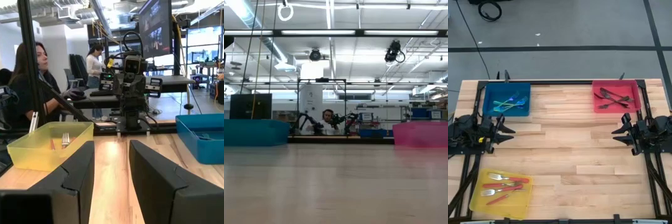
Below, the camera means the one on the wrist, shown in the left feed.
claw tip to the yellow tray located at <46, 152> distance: 17.5 in
